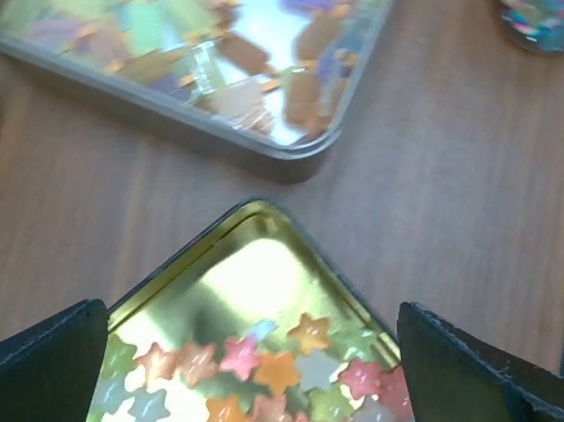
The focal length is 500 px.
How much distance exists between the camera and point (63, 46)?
256 millimetres

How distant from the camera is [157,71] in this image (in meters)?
0.256

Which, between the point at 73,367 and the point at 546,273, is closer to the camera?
the point at 73,367

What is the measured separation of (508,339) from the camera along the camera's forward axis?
0.251m

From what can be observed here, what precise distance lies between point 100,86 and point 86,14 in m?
0.067

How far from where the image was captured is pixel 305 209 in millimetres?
259

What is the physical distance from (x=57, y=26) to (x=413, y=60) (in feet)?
0.614

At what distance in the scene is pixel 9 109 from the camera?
0.264m

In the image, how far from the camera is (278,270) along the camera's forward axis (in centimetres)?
25.1

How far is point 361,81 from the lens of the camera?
0.887 feet

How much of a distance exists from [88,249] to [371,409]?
0.162 metres

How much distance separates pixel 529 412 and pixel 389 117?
0.211 metres

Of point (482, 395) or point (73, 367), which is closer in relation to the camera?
point (482, 395)

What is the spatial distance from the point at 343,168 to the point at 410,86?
2.28 inches

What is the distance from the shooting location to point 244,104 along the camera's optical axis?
25.9 centimetres

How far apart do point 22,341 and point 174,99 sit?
6.70 inches

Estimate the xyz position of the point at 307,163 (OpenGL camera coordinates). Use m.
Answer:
(0.011, 0.021, -0.224)

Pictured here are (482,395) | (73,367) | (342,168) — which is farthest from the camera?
(342,168)

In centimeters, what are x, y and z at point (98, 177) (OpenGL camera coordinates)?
(-9.5, 1.7, -26.0)

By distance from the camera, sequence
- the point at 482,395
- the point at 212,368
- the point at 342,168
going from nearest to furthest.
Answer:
the point at 482,395 < the point at 212,368 < the point at 342,168

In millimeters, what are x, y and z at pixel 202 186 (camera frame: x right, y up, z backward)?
(-41, 12, -260)

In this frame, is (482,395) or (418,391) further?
(418,391)

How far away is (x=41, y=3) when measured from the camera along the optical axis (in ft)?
0.857
